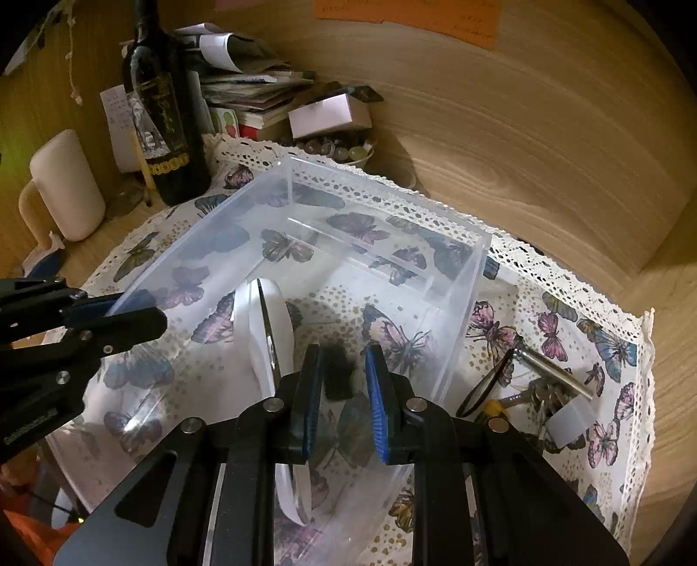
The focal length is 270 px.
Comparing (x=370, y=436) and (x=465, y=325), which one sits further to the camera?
(x=370, y=436)

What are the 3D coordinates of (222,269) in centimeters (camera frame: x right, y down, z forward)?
(-10.0, -1.7, 21.0)

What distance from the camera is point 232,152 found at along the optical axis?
268mm

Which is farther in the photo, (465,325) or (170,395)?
(170,395)

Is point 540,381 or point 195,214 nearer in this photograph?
point 540,381

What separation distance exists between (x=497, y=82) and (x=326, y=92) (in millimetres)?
183

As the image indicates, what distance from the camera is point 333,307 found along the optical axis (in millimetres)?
200

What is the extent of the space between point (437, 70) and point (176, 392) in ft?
1.243

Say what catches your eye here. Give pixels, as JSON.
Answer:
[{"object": "cream mug", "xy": [65, 183]}]

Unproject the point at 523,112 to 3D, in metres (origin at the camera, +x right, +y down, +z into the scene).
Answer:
(0.193, -0.187, 0.189)

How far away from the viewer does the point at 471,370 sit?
6.97 inches

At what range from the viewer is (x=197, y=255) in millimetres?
150

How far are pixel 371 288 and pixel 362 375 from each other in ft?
0.236

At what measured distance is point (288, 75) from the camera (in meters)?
0.226

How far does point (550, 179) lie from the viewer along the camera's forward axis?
0.222 metres

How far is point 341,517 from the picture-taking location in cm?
11.6

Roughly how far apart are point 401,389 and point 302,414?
0.117 feet

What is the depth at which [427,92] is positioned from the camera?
23.0cm
